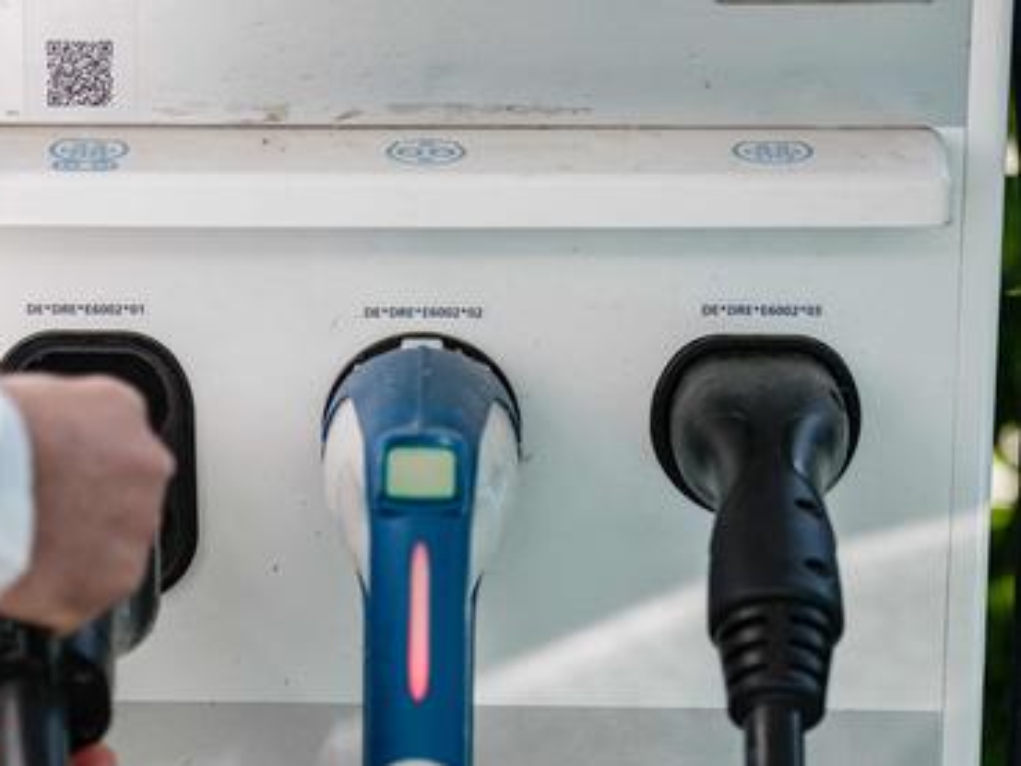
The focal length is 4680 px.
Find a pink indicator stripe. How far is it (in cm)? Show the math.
Location: (419, 623)
Edge pixels: (419, 543), (419, 701)
Size in the image = 701 - 543 = 158 px
Physical size ≈ 6.5 cm
Distance from the camera = focal length * physical size / size in the image = 4680 * 6.5 / 158 = 192.5 cm
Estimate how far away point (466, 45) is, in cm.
199.6
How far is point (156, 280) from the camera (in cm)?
202.1
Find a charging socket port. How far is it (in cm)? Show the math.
Location: (161, 413)
Edge pixels: (81, 330), (195, 557)
Size in the image = sqrt((195 - 81)^2 + (557 - 330)^2) = 254 px
Physical size ≈ 11.0 cm
Distance from the camera = focal length * physical size / size in the image = 4680 * 11.0 / 254 = 202.7 cm
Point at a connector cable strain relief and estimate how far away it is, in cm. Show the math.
Location: (776, 656)
Edge pixels: (756, 601), (803, 728)
Size in the image = sqrt((803 - 756)^2 + (728 - 601)^2) = 135 px
Physical size ≈ 5.4 cm
Distance from the camera = focal length * physical size / size in the image = 4680 * 5.4 / 135 = 187.2 cm
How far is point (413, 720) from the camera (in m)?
1.904
